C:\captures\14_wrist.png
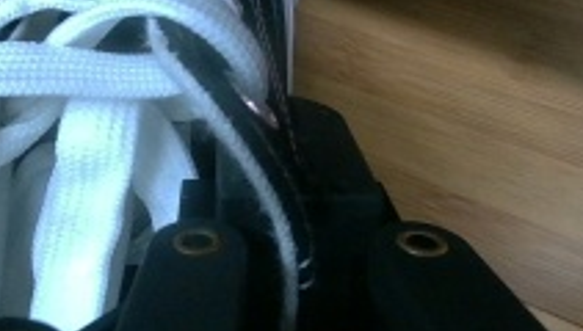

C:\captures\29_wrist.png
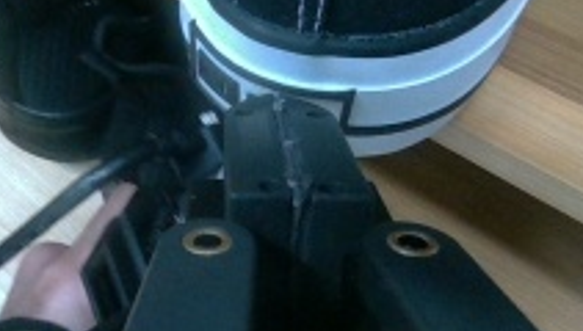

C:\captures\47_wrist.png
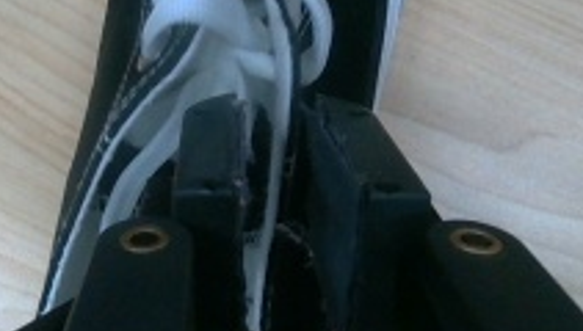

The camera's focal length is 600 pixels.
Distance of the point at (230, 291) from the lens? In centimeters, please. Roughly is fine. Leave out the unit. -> 8
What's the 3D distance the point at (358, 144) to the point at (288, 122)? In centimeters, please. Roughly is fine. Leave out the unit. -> 2
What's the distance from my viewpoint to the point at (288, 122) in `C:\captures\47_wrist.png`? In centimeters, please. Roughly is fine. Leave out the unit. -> 11
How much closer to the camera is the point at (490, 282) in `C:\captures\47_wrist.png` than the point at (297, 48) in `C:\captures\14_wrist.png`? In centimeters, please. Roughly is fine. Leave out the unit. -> 12
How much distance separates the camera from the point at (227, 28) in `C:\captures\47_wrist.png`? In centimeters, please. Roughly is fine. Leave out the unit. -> 10
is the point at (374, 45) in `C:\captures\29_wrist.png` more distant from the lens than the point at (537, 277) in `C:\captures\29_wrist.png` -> No.
